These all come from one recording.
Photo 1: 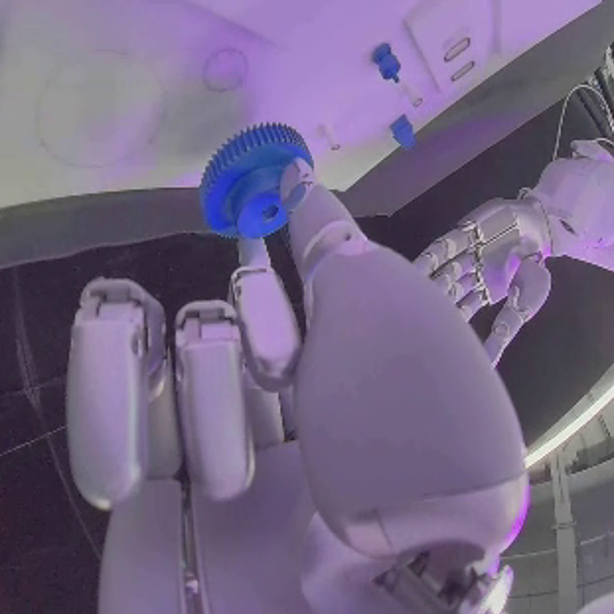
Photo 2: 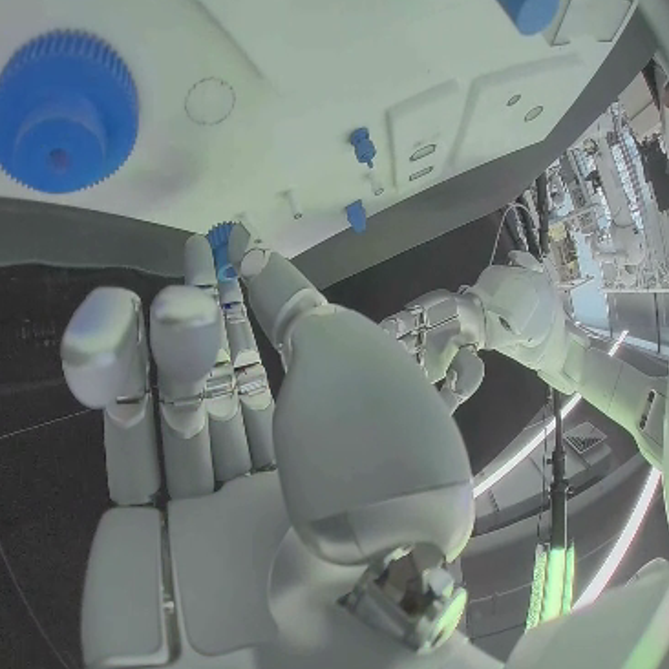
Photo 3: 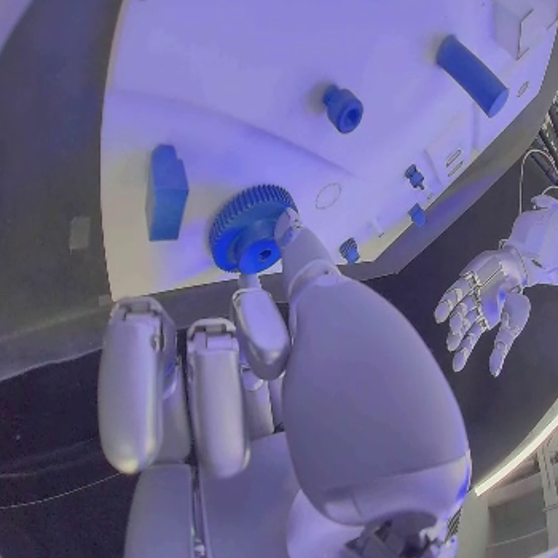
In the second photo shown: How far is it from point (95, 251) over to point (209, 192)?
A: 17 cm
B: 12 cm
B
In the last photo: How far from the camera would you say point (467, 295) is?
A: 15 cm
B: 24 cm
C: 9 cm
B
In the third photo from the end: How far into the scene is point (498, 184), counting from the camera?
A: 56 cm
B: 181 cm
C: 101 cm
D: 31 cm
A
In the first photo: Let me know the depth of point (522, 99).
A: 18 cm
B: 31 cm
B
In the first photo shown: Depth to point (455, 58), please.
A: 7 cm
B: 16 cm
B
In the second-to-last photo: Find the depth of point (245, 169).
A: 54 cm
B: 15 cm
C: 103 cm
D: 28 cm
B
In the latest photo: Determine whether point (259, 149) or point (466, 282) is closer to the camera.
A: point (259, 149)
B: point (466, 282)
A
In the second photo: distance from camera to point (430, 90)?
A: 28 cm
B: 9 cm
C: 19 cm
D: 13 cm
D
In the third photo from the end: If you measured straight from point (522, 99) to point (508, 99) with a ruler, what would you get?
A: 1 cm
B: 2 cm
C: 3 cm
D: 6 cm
D
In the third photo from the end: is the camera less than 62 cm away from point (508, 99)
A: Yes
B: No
A
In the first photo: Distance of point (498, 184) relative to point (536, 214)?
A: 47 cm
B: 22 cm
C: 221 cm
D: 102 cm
A
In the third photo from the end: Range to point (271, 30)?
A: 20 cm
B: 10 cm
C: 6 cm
B
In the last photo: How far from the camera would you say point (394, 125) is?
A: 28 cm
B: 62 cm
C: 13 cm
C
